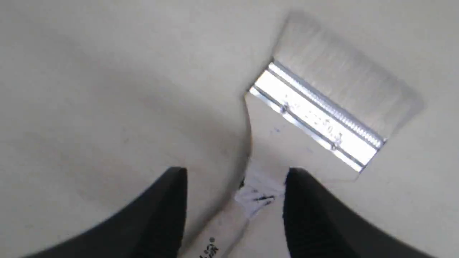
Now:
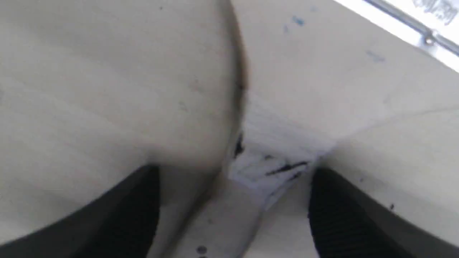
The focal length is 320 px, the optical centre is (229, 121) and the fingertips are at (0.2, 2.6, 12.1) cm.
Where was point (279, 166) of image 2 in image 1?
[260, 197]
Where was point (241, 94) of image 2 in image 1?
[247, 159]
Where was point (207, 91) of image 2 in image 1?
[230, 155]
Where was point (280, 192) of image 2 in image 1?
[259, 212]
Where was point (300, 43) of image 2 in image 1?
[277, 139]
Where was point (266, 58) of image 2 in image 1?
[261, 143]
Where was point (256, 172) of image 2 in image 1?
[248, 198]
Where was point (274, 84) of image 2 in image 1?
[263, 155]
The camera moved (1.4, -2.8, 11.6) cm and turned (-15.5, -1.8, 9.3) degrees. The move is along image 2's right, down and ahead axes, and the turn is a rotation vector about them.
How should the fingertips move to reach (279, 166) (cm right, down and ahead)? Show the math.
Same point in image 1: (260, 197)
Lens distortion: small
Without the rotation = (260, 197) rotated by (15.5, 1.8, -9.3) degrees = (274, 103)
Parallax in y = 103 − 166 = -63 px
Pixels from centre = 103 − 121 = -18 px
Depth = (focal length × move down − pixels from centre × move ahead) / parallax = (320 × (-2.8) − (-18) × 11.6) / (-63) = (-896 − (-208.8)) / (-63) = -687.2 / (-63) = 10.9 cm
Right of the camera = (x − centre x) × depth / focal length = (279 − 229) × 10.9 / 320 = 1.7 cm
Down from the camera = (y − centre y) × depth / focal length = (166 − 121) × 10.9 / 320 = 1.5 cm
Offset = (right, down, depth) − fingertips = (1.7, 1.5, 10.9) − (0.2, 2.6, 12.1) = (1.5, -1.1, -1.2) cm
Between the fingers? maybe
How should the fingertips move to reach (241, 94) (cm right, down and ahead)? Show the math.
Same point in image 1: (247, 159)
Lens distortion: small, but there's too little parallax to triangulate reliably
Estimated depth ≈ 10.9 cm
Right of the camera = (x − centre x) × depth / focal length = (241 − 229) × 10.9 / 320 = 0.4 cm
Down from the camera = (y − centre y) × depth / focal length = (94 − 121) × 10.9 / 320 = -0.9 cm
Offset = (right, down, depth) − fingertips = (0.4, -0.9, 10.9) − (0.2, 2.6, 12.1) = (0.2, -3.5, -1.2) cm
Between the fingers? no
